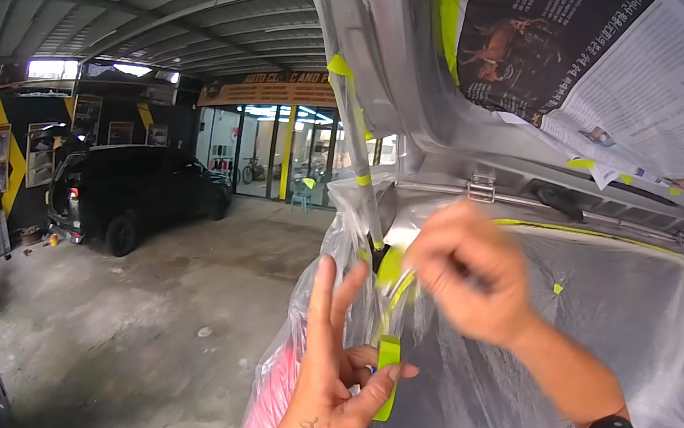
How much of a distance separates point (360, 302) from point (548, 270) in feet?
1.308

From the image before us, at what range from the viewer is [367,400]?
0.670 feet

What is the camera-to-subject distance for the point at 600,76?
0.213m

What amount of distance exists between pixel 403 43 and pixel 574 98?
236mm

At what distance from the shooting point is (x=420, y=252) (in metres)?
0.202

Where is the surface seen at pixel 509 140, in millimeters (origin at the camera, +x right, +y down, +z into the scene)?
(257, -121, 412)

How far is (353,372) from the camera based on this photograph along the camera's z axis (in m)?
0.250

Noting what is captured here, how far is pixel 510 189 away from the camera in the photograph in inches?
23.38

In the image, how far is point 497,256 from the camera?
0.177 m

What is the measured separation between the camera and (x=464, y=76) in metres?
0.344

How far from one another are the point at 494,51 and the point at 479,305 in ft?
0.971

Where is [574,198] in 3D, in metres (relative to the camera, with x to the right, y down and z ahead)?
(0.524, -0.045, 0.540)

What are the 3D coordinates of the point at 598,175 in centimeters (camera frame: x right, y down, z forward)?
(46.0, -8.2, 40.1)

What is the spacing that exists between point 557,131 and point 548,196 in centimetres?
22.9

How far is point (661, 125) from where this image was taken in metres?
0.176

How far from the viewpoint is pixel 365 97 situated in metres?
0.386

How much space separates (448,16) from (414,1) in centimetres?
8.7
